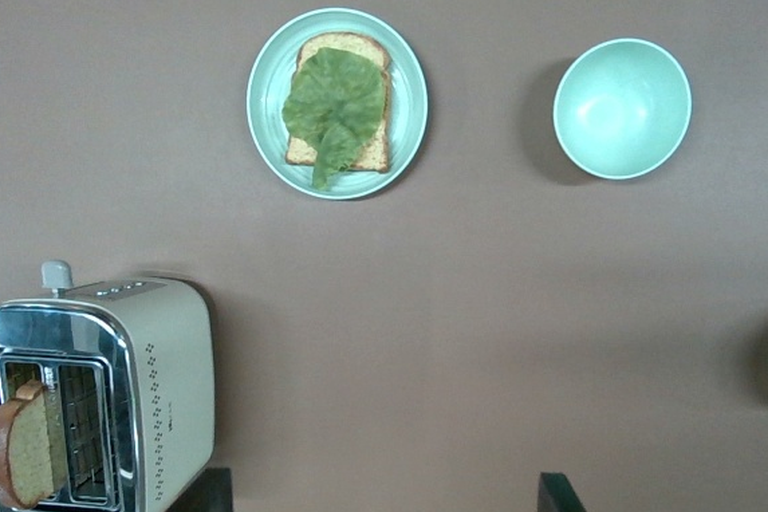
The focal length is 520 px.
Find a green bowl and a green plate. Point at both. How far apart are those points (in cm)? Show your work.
Green bowl: pixel (623, 97), depth ≈ 55.3 cm
Green plate: pixel (272, 71), depth ≈ 57.2 cm
Difference across the image ≈ 38.3 cm
Depth difference = 57.2 − 55.3 = 1.9 cm
Straight-line distance = √(difference across the image² + depth difference²) = √(38.3² + 1.9²) = 38.3 cm
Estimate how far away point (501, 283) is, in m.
0.612
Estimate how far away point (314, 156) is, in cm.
57.5
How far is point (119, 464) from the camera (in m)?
0.494
